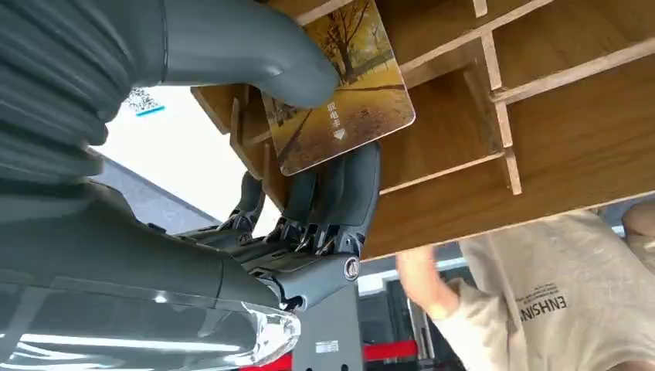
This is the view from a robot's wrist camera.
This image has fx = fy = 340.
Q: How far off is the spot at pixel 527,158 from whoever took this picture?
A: 16.2cm.
